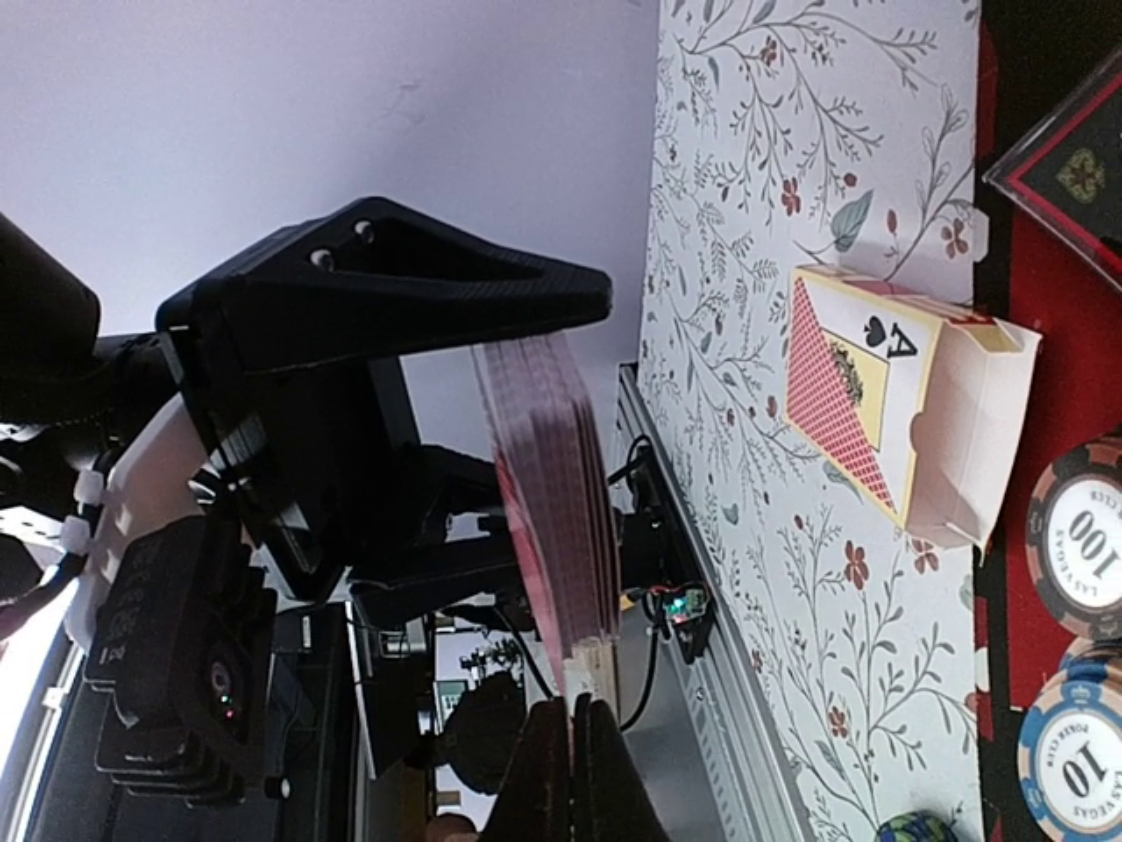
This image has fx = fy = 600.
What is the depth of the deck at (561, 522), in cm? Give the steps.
Actual size ≈ 1.8 cm
Edges: (510, 533), (610, 513)
Apparent size = √((610 − 510)² + (533 − 513)²) = 102 px
Depth = focal length × actual size / apparent size = 600 × 1.8 / 102 = 10.6 cm
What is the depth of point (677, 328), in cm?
43.4
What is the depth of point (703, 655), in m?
0.411
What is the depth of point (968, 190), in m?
0.138
